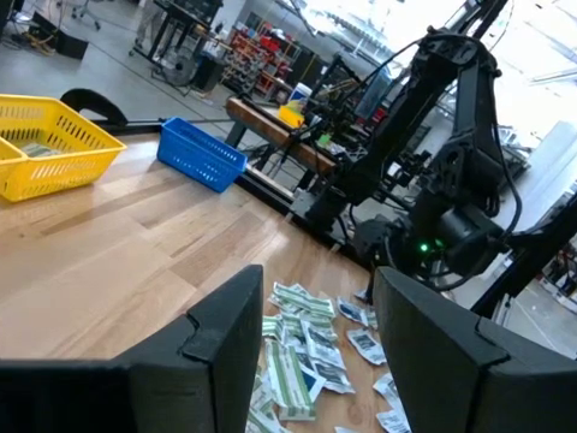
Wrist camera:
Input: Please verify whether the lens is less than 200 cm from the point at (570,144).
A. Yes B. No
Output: B
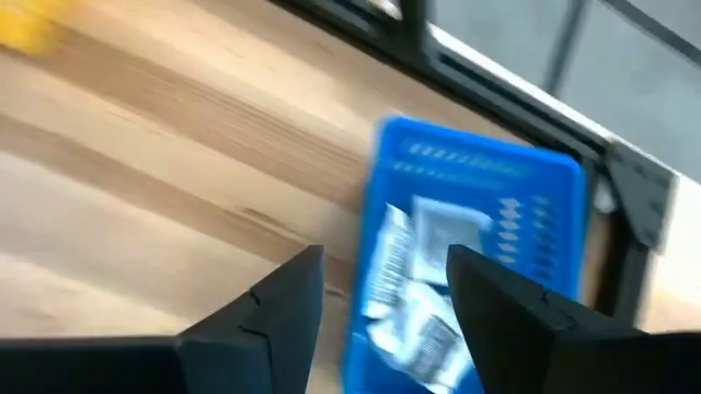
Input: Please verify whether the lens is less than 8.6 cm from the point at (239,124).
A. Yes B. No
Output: B
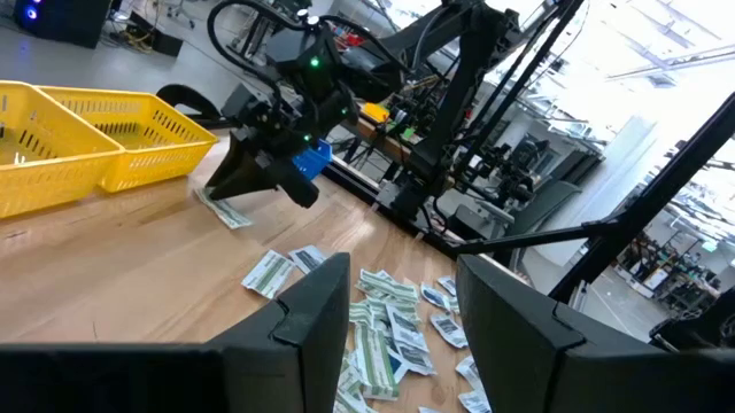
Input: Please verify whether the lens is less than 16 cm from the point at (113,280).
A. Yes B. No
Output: B
